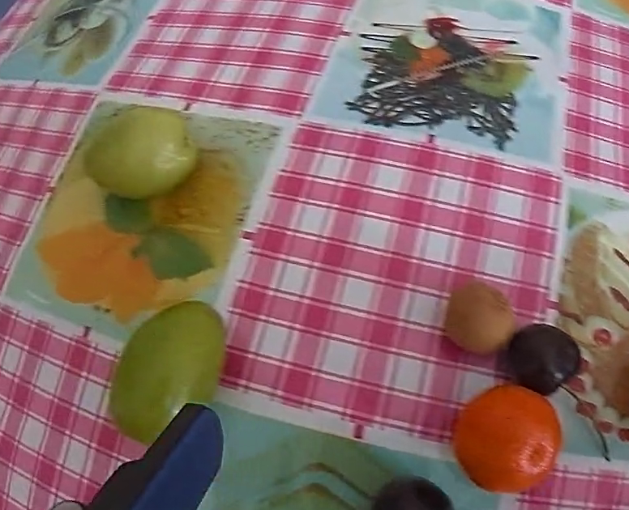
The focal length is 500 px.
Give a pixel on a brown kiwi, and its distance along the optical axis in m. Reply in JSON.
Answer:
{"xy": [481, 315], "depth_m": 0.160}

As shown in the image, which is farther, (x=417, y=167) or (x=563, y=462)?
(x=417, y=167)

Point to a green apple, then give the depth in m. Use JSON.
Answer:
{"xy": [142, 153], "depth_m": 0.192}

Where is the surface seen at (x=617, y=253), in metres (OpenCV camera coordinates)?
(0.125, -0.001, 0.180)

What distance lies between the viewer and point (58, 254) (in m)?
0.215

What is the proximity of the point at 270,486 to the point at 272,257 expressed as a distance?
0.290 ft

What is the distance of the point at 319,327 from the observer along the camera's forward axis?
186 millimetres

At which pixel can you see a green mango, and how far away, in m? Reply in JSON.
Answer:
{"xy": [166, 368], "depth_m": 0.157}

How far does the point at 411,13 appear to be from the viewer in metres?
0.246

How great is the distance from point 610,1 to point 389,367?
25.9 cm

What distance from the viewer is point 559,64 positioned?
0.223m

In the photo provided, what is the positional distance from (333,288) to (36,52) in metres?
0.266

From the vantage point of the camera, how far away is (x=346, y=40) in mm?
243

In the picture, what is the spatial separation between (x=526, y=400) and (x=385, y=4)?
21.9 cm

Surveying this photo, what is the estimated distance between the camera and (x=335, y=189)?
0.208 meters

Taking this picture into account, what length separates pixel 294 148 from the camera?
0.219m

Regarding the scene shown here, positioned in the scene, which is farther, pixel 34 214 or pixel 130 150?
pixel 34 214

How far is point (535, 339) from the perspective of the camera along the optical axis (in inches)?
6.14

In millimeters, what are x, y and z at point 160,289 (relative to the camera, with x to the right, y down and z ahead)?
(-65, 14, 201)

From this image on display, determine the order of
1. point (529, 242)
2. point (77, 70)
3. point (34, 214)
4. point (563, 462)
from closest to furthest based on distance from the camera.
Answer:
point (563, 462)
point (529, 242)
point (34, 214)
point (77, 70)
